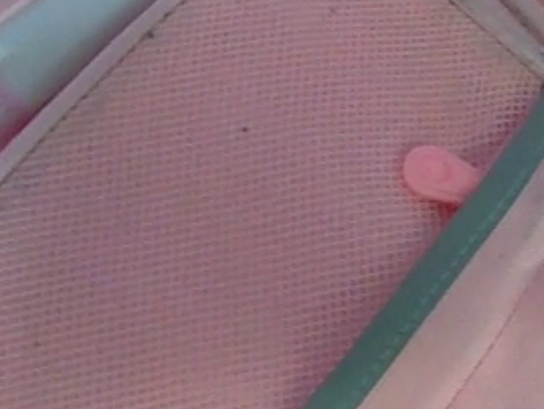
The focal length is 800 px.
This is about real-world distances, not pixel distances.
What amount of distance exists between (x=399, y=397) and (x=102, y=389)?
6.6 cm

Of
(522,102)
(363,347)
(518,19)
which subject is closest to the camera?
(363,347)

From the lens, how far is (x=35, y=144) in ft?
0.636

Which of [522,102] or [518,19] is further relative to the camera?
[518,19]

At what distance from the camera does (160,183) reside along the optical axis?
0.632 feet

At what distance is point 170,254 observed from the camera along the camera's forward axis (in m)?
0.188

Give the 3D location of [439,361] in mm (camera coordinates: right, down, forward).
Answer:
(39, 37, 182)

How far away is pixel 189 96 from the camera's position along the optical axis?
0.199m

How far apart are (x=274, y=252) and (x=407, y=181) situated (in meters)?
0.038

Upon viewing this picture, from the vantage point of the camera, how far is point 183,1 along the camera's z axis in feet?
0.674

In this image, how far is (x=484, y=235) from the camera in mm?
190

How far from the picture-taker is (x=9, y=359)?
181 millimetres

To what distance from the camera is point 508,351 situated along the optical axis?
7.40 inches

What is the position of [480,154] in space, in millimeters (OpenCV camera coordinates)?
(53, -13, 198)

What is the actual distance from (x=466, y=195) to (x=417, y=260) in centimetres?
2.1

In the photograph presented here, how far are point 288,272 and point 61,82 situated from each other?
0.246 ft

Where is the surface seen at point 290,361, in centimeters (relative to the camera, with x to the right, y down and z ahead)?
(0.5, 3.6, 18.3)

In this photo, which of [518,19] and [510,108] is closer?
[510,108]

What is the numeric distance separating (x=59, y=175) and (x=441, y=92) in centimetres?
9.6

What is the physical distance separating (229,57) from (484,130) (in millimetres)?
67

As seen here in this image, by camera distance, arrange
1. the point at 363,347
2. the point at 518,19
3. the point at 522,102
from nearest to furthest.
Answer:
the point at 363,347 → the point at 522,102 → the point at 518,19

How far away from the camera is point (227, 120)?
198mm
